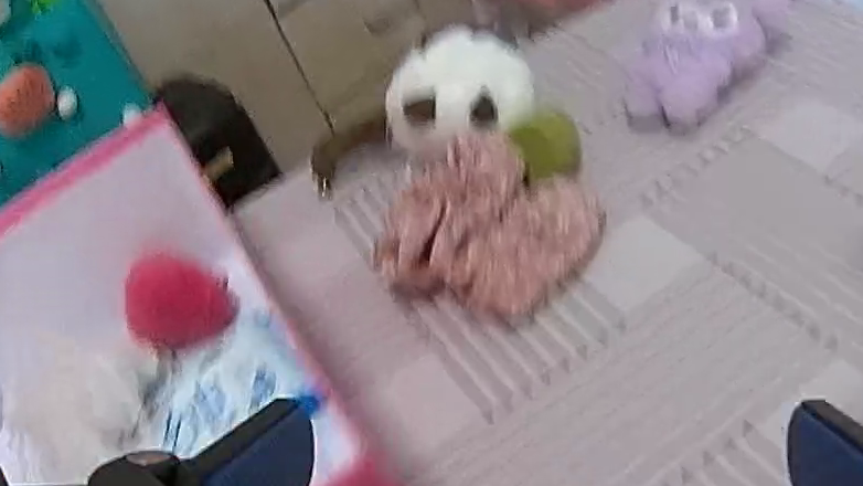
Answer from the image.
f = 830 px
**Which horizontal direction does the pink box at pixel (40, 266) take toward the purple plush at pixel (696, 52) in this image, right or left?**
Right.

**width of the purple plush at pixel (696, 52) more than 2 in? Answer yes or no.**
Yes.

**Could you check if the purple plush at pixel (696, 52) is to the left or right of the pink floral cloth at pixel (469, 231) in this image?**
Right.

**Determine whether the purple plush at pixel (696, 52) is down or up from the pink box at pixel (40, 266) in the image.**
Up.

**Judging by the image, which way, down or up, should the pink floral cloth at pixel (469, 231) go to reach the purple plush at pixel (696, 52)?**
Up.

